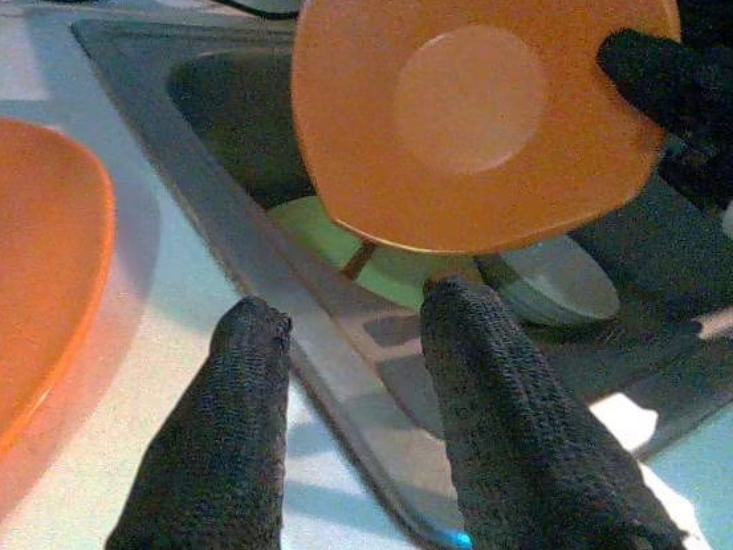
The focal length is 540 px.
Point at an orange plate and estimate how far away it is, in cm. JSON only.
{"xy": [463, 125], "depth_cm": 26.1}
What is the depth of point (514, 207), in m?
0.245
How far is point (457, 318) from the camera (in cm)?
8.6
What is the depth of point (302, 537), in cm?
12.9
